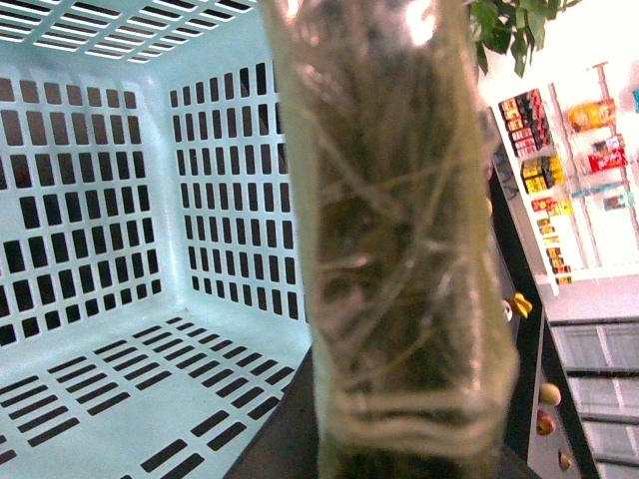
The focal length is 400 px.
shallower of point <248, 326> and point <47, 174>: point <47, 174>
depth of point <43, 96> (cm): 26.6
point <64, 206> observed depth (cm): 28.4
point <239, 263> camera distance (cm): 32.2
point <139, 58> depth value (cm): 28.8
